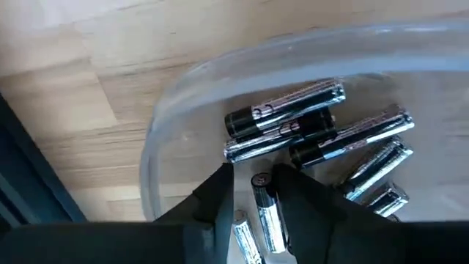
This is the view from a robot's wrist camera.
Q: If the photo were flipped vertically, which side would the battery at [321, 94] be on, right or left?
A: Right
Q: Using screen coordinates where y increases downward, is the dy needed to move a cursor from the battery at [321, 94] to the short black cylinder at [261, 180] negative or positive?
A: Positive
